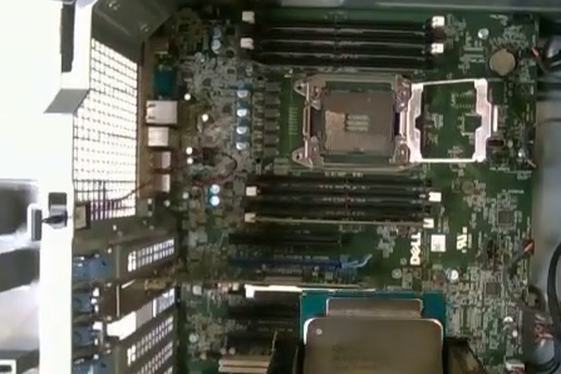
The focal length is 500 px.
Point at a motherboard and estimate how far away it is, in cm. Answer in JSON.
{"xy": [350, 147], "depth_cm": 39.9}
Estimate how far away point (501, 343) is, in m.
0.41
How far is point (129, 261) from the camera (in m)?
0.31
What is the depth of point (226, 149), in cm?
40.1
